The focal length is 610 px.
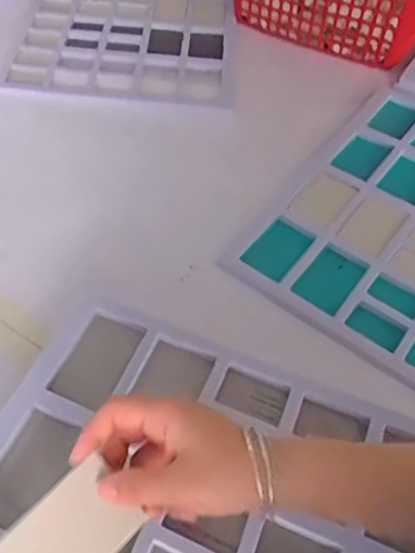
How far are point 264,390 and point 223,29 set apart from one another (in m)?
0.641

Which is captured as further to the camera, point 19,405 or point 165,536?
point 19,405

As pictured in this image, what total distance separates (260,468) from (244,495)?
0.018m

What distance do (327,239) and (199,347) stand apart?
240 mm

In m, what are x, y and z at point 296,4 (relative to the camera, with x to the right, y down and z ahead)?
(0.132, -0.403, 0.887)

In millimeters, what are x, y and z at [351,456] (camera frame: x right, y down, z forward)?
(83, 105, 384)

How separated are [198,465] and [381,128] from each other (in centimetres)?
60.8

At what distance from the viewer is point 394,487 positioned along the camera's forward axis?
38.4cm

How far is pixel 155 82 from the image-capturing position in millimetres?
883

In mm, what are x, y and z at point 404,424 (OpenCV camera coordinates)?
(154, 115, 517)

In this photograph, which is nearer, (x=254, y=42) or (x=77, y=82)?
(x=77, y=82)

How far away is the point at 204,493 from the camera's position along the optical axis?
0.379 meters

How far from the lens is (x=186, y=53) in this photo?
35.68 inches

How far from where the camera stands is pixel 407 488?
0.383m

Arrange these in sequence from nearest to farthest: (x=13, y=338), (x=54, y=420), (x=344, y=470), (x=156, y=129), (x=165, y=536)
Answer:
(x=344, y=470) < (x=165, y=536) < (x=54, y=420) < (x=13, y=338) < (x=156, y=129)

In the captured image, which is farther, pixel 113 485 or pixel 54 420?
pixel 54 420

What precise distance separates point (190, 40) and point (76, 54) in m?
0.185

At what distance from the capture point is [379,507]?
388 mm

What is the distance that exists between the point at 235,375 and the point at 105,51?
0.576 metres

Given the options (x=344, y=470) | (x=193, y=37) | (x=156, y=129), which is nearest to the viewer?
(x=344, y=470)

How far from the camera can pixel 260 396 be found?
1.744 feet

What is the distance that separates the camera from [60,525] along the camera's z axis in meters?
0.393

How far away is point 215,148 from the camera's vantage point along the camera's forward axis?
2.506ft
